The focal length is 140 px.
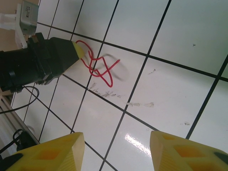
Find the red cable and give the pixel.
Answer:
[101, 68]

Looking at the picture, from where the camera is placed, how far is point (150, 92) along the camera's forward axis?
0.219m

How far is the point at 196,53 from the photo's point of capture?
0.615 ft

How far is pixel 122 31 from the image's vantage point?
0.834 ft

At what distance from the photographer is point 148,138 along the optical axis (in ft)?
0.706

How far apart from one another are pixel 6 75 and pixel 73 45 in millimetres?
114

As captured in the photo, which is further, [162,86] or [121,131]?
[121,131]

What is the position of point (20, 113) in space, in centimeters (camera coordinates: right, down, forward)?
(-29.7, 8.6, 44.4)

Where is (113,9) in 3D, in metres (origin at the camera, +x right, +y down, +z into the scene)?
(0.000, -0.149, 0.269)

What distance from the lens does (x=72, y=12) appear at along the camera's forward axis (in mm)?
338

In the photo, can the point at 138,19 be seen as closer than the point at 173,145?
No

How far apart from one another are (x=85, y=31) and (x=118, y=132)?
0.723 feet

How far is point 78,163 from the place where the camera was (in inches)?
3.25

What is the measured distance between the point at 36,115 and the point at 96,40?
272 millimetres

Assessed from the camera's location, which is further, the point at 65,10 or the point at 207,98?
the point at 65,10

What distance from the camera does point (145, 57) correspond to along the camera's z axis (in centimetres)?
22.7

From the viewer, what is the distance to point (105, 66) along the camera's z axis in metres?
0.268

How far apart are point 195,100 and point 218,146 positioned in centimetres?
5.8
